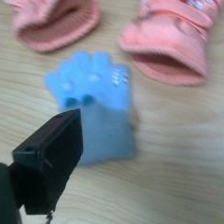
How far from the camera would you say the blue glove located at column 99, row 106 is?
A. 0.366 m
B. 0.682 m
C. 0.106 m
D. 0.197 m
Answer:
D
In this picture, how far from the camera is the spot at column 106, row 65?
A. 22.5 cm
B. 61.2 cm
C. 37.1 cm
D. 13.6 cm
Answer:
A
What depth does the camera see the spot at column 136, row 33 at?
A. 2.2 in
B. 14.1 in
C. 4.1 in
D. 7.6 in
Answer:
D
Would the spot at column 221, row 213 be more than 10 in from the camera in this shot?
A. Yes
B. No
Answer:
B
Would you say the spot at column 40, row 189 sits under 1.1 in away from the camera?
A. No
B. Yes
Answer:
A
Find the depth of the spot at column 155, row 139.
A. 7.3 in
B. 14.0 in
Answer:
A
